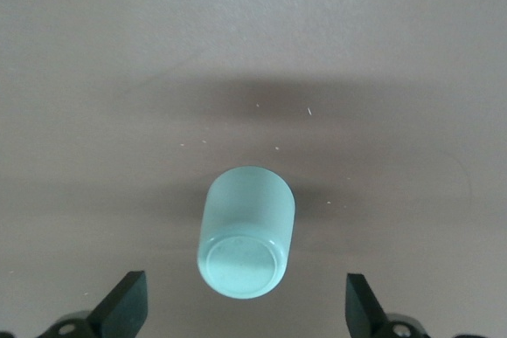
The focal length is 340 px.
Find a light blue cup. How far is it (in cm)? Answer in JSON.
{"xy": [249, 209], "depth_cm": 22.5}
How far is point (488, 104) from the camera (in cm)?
26.1
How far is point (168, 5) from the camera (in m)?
0.24
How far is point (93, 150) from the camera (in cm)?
27.4
